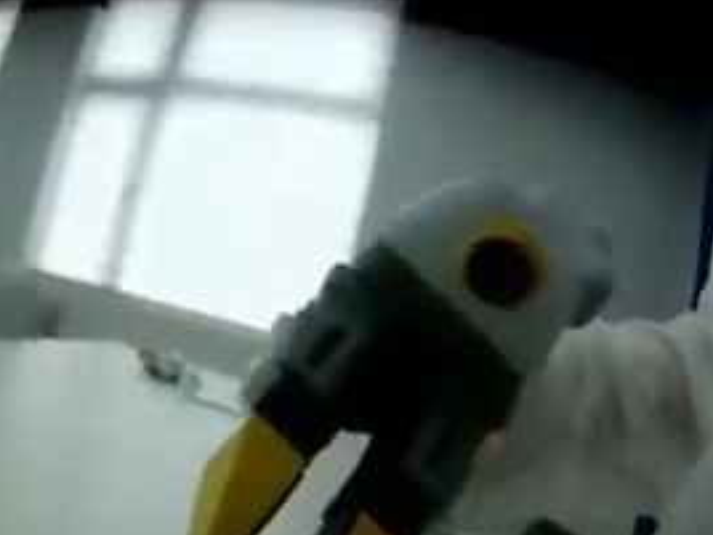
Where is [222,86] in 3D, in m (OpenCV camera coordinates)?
(-0.604, -0.899, 2.602)

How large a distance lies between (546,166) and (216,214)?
4.989 ft

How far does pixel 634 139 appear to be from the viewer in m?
2.420

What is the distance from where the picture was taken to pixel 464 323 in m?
0.190

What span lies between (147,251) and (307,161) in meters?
0.862

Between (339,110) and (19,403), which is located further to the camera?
(339,110)

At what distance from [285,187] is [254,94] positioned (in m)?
0.500

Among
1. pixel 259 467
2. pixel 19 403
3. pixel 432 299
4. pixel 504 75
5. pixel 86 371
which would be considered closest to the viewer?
pixel 259 467

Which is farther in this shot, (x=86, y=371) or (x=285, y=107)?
(x=285, y=107)

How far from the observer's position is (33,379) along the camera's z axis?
1100mm

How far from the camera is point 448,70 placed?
2515 millimetres

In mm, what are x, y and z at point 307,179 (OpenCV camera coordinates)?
(-210, -397, 2524)

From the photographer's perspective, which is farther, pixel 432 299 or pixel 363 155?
pixel 363 155

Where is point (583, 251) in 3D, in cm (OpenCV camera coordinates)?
(8.2, -0.9, 19.2)

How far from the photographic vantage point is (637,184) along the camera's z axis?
7.845 ft

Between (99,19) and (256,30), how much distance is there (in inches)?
35.78

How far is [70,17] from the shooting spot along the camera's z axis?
8.811 feet

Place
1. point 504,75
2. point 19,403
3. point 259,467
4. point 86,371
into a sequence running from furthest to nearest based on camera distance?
point 504,75, point 86,371, point 19,403, point 259,467

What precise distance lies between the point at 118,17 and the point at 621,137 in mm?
2594

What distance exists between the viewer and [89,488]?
632 mm

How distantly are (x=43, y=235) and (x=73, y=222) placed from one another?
18.2cm

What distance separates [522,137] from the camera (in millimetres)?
2456

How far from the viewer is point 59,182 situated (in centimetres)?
259.5
